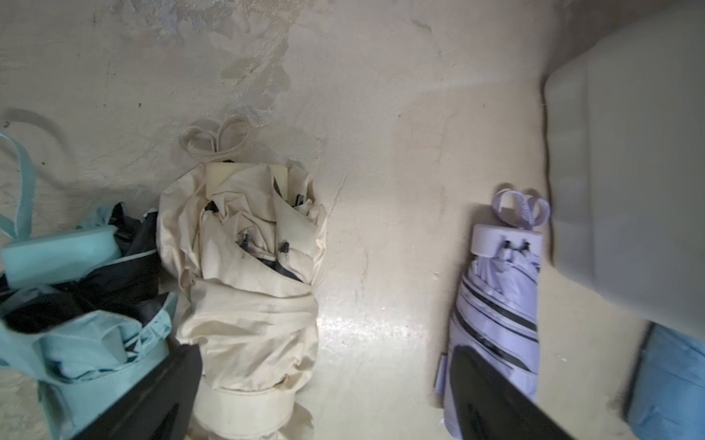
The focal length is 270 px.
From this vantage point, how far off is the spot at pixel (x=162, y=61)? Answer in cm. 17 cm
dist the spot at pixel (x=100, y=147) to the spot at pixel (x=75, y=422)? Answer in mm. 150 mm
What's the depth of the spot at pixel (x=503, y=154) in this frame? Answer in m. 0.24 m
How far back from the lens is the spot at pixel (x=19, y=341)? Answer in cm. 10 cm
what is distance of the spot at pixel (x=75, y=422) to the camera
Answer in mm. 133 mm
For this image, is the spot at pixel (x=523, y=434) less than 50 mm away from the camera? no
